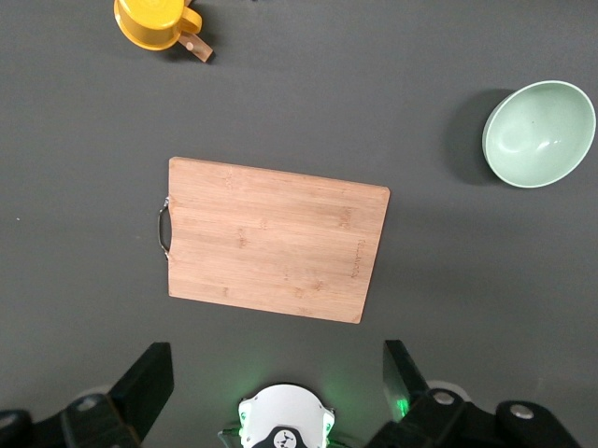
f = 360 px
For the wooden cutting board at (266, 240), what's the left/right correction for the gripper, in millimeters? Use signs: + is right. -> -45
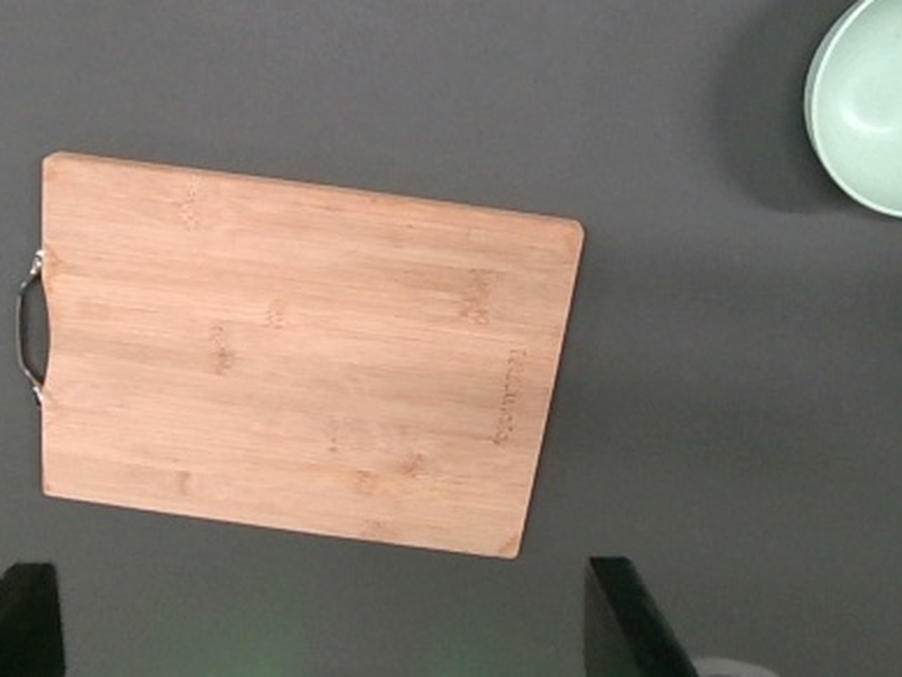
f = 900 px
For the wooden cutting board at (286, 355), what's the left/right correction for the gripper, in millimeters? Use signs: + is right. -> -52
